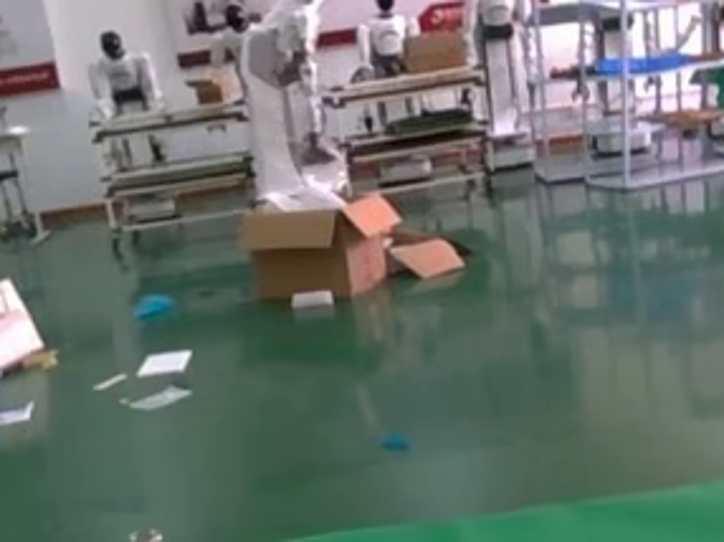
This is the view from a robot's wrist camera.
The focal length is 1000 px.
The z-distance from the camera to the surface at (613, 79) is 6.16 metres.
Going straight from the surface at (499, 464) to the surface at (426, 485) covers 0.22 metres.
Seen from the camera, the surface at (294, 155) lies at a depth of 5.21 metres.
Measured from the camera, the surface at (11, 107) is 6.37 metres away.
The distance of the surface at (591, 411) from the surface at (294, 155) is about 2.64 metres.
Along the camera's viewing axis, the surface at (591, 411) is 3.00 metres out.
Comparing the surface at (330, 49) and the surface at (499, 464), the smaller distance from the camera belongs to the surface at (499, 464).
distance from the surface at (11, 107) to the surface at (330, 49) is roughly 2.06 metres
